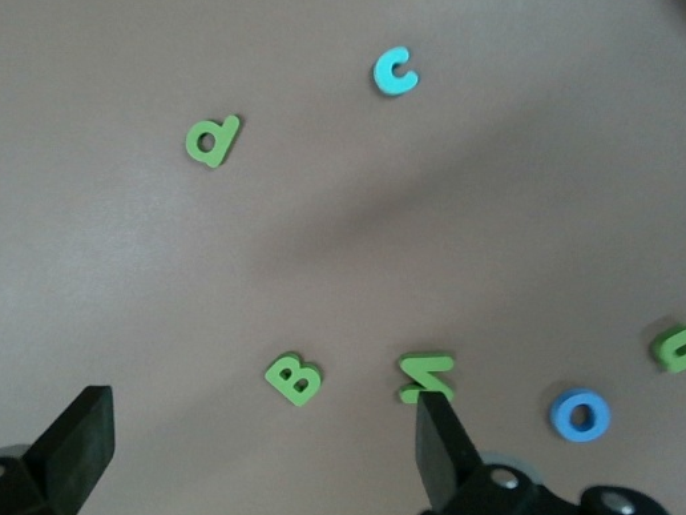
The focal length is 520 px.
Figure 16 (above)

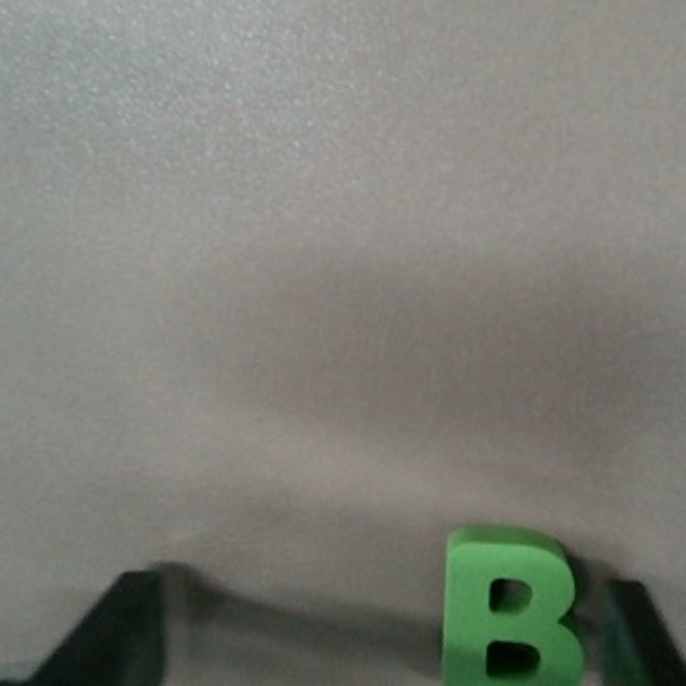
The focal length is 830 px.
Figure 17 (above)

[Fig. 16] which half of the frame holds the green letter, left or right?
left
